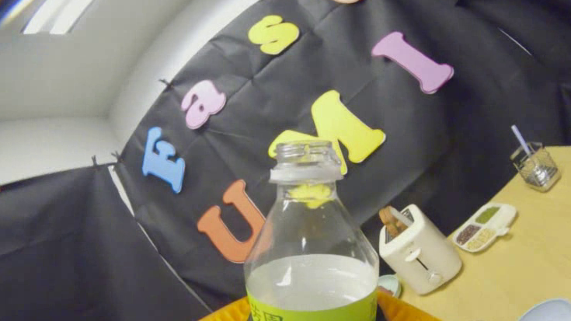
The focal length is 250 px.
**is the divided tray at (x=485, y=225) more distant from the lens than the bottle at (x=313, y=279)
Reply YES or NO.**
YES

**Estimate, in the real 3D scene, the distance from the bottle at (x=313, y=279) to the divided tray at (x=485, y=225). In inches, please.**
That's roughly 22 inches.

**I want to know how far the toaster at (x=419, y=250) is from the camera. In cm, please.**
Roughly 38 centimetres from the viewpoint.

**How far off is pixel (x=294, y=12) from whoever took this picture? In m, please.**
Around 0.98 metres.

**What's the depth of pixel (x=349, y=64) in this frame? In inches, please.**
33 inches or so.

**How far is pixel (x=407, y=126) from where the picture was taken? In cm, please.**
Roughly 72 centimetres from the viewpoint.

